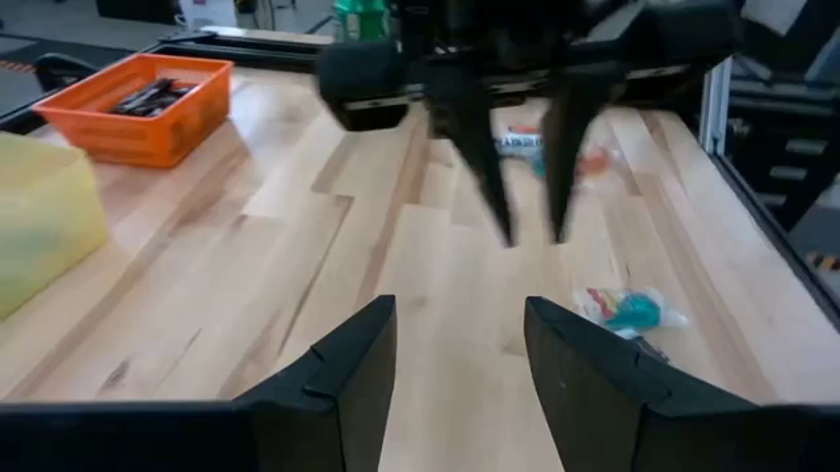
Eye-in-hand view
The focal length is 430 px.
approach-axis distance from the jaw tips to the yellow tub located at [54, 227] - 167 millimetres.
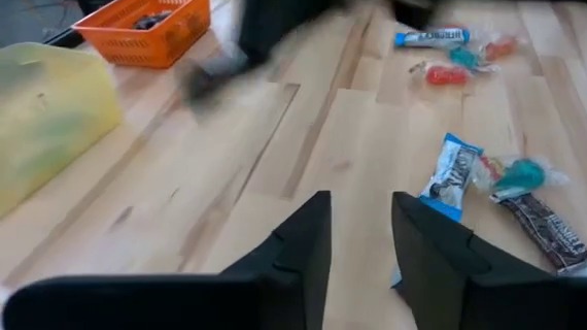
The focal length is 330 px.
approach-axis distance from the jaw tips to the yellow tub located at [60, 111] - 183 millimetres.
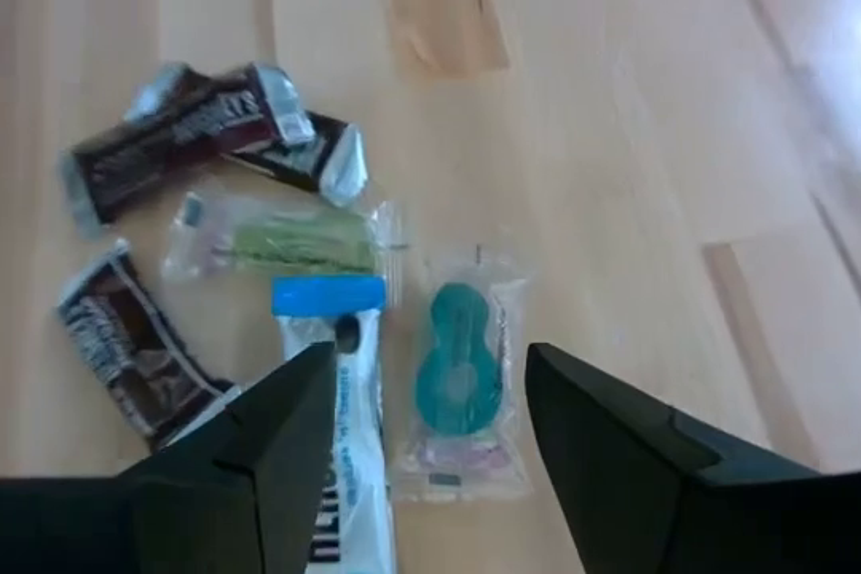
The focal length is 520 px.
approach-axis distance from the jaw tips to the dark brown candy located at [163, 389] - 32 millimetres.
